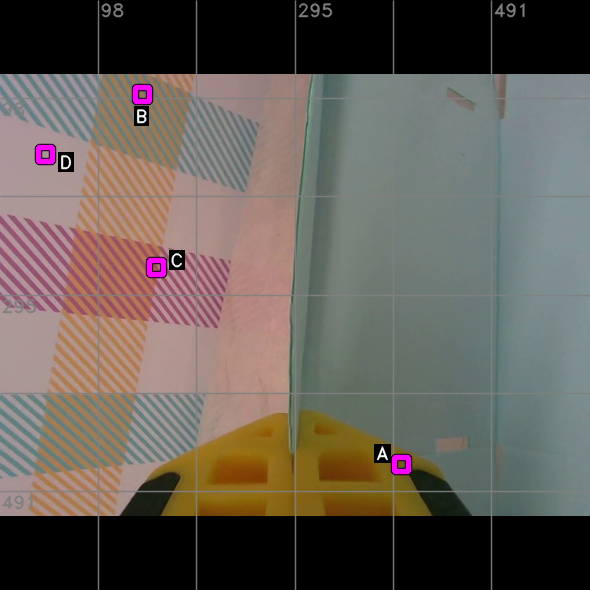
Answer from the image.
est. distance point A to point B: 17.1 inches
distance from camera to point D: 13.5 inches
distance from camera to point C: 16.2 inches
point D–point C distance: 5.9 inches
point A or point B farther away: Point B
